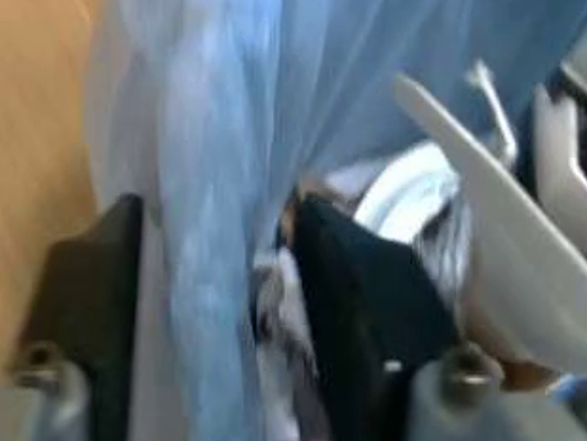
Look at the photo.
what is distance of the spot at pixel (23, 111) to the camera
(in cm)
Its depth is about 35.4 cm.

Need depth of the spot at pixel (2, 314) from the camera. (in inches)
Close to 12.6 in.

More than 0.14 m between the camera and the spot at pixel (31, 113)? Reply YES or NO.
YES

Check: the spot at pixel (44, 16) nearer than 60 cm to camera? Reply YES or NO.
YES

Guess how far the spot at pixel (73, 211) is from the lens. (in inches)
The camera is 13.6 in from the spot at pixel (73, 211).

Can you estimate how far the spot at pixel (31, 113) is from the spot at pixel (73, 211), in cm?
Roughly 5.6 cm in a straight line.

